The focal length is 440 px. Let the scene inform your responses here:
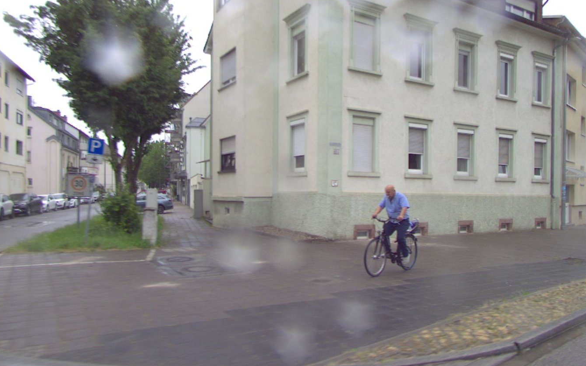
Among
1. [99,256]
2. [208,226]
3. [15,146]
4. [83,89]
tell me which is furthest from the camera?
[15,146]

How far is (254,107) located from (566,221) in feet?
50.4

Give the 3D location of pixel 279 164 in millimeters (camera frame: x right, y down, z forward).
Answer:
(-530, -674, 16812)

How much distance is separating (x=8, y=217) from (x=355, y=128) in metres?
22.4

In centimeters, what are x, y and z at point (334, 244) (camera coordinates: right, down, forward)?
(121, 175, 1287)

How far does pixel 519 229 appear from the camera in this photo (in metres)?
18.7

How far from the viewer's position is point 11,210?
26.5m

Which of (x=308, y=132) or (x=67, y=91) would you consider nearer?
(x=67, y=91)

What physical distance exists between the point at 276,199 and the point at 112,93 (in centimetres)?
695

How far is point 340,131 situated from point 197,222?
9714 millimetres

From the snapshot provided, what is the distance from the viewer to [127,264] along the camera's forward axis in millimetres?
8718

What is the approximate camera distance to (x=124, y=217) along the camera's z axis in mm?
13794

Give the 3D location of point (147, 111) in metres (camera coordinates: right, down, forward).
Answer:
(-4.88, -2.31, 14.49)

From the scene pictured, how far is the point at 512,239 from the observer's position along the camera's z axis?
49.1 feet

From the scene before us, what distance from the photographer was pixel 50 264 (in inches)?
335

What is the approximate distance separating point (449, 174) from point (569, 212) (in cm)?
982

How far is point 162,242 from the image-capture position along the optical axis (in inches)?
499

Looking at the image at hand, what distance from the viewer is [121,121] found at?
45.7ft

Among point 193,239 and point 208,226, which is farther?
point 208,226

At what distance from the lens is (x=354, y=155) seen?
1481 centimetres

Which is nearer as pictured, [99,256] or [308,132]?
[99,256]

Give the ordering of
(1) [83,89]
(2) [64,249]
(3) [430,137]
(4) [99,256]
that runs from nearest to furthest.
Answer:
(4) [99,256]
(2) [64,249]
(1) [83,89]
(3) [430,137]

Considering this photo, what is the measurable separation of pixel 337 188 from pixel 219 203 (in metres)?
6.48
